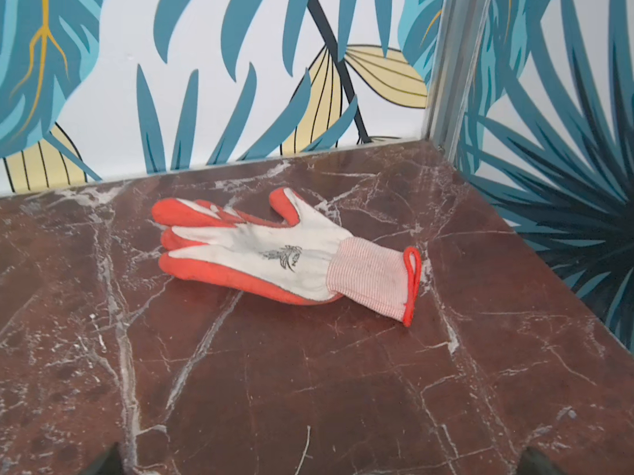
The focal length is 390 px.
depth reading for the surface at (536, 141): 15.0 inches.
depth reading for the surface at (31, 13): 14.0 inches.
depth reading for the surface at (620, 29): 11.4 inches.
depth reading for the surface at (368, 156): 18.0 inches.
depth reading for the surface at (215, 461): 8.5 inches.
